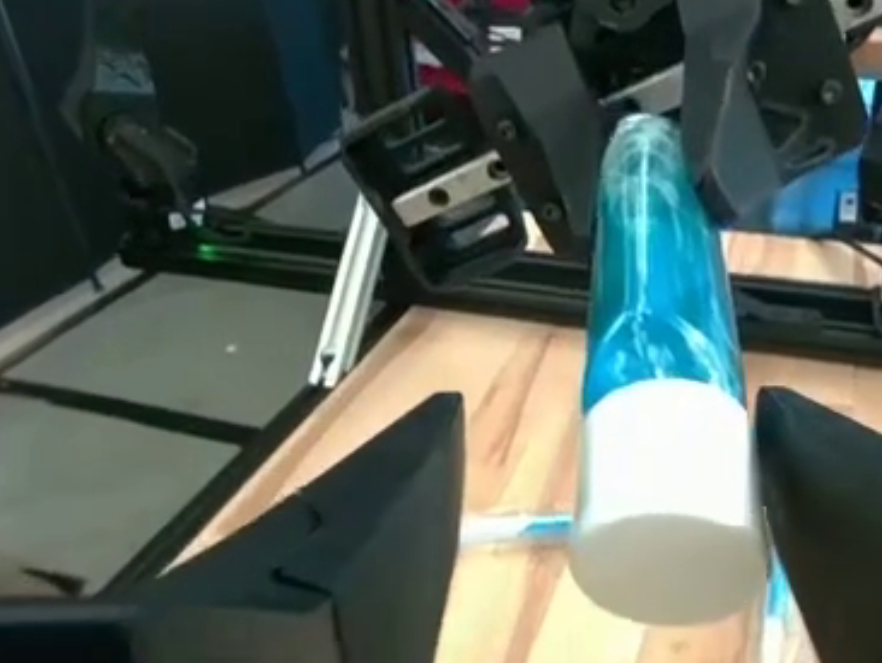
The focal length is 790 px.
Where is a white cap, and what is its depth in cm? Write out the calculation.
Position in the image: (668, 548)
Endpoints: (669, 379), (669, 623)
Apparent size = 623 - 379 = 244 px
True size ≈ 2.7 cm
Depth = focal length · true size / apparent size = 790 · 2.7 / 244 = 8.7 cm
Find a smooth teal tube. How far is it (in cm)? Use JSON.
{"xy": [663, 314], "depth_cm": 10.1}
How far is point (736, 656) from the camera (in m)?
0.33
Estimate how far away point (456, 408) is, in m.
0.10
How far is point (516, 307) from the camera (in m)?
0.57
